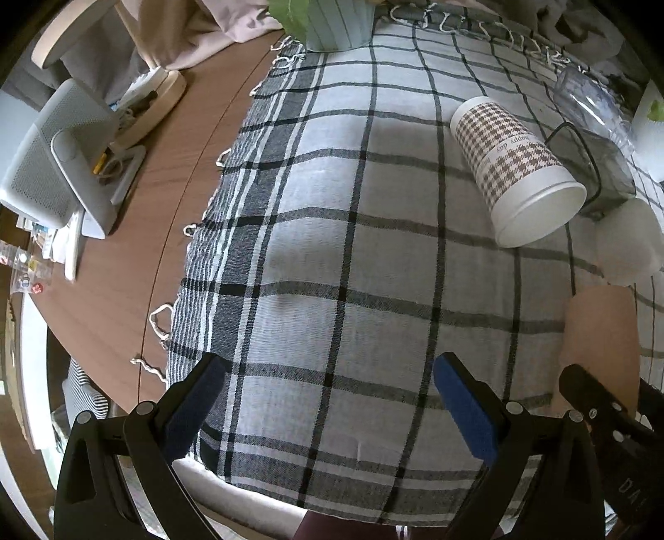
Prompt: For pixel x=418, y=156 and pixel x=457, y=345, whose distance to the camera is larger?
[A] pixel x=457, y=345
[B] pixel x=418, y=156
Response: B

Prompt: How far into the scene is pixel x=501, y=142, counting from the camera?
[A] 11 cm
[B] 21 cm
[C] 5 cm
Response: A

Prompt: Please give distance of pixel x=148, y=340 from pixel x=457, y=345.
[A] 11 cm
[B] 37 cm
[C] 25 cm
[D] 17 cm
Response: C

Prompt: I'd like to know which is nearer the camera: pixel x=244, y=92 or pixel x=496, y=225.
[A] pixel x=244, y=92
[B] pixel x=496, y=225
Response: B

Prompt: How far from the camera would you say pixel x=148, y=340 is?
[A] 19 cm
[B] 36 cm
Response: A

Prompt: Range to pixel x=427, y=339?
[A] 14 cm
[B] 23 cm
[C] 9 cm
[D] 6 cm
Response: A

